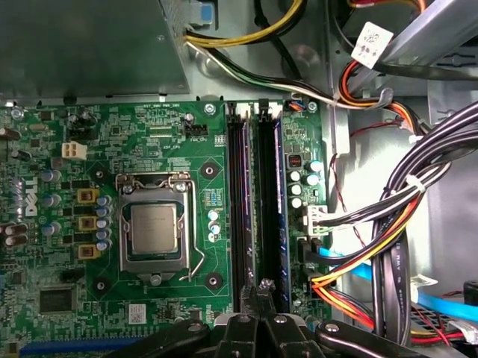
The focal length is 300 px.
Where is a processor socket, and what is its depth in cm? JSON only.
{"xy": [151, 227], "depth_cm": 19.5}
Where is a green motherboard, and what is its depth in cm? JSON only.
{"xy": [134, 142], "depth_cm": 20.4}
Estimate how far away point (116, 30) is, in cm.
13.5
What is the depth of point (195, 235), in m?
0.198
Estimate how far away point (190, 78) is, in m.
0.213
